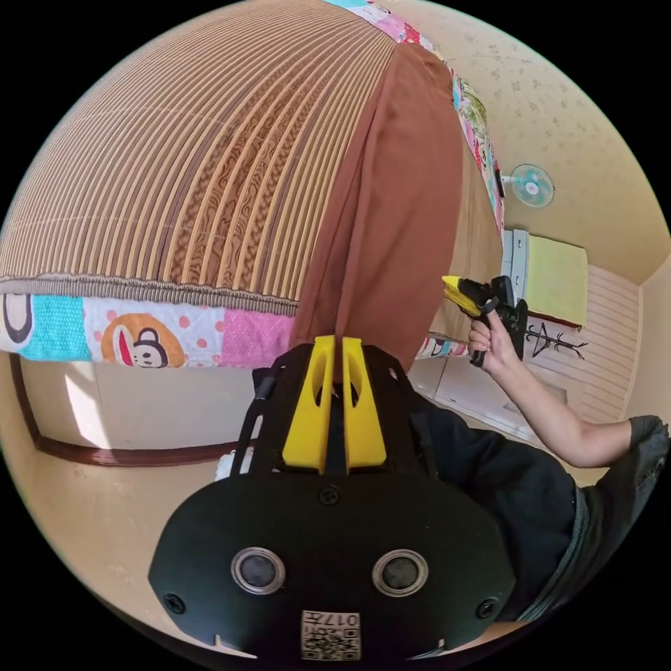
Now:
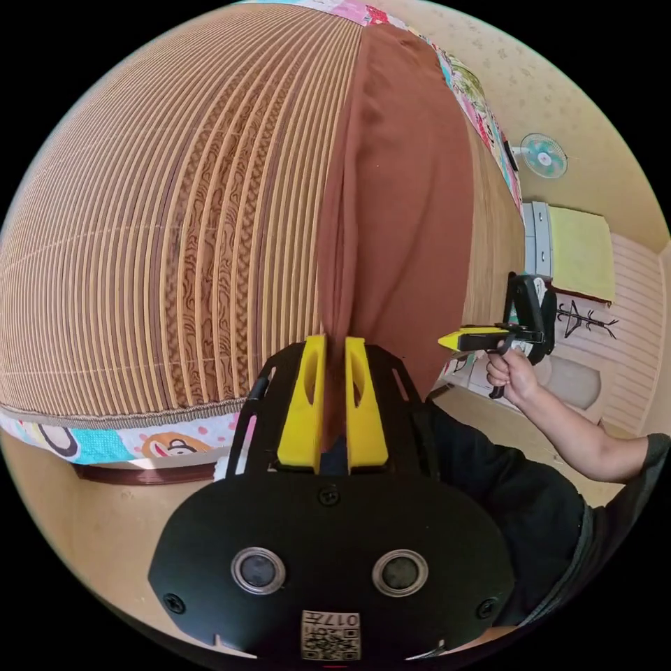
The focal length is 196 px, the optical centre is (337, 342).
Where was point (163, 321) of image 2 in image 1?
[192, 189]
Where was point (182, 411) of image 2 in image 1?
[170, 287]
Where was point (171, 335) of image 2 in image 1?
[194, 203]
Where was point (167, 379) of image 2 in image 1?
[170, 244]
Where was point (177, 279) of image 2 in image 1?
[220, 162]
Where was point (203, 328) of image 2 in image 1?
[226, 207]
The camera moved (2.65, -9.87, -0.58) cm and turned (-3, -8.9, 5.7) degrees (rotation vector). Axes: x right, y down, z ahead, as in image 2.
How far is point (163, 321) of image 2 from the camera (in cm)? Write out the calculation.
In image 1: (192, 189)
Lens distortion: too large to triangulate
Depth: about 11.7 cm
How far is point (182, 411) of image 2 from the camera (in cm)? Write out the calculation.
In image 1: (170, 287)
Lens distortion: too large to triangulate
Depth: about 13.7 cm
